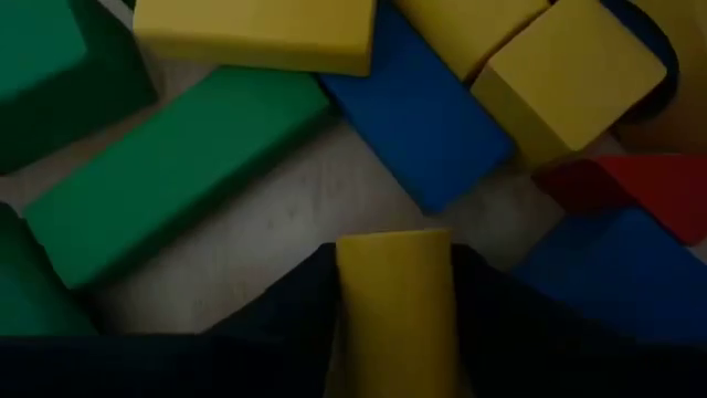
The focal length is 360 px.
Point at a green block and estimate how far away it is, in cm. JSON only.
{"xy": [124, 205], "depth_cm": 9.2}
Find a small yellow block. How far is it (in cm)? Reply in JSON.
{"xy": [303, 34], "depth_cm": 7.7}
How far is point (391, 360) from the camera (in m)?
0.083
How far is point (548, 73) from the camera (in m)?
0.073
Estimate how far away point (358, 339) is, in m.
0.087
